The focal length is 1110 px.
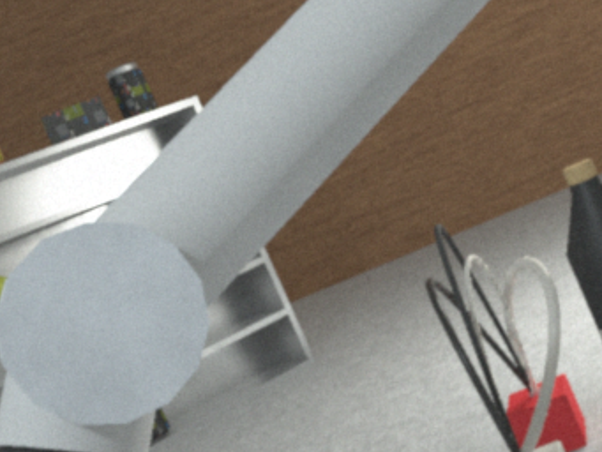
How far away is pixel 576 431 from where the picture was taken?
4.023 ft

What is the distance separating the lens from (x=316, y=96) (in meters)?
0.603

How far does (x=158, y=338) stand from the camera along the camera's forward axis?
569 millimetres

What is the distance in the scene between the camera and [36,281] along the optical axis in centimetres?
55.6

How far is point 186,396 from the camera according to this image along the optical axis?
268.4 cm

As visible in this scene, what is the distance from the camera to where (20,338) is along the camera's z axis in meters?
0.552
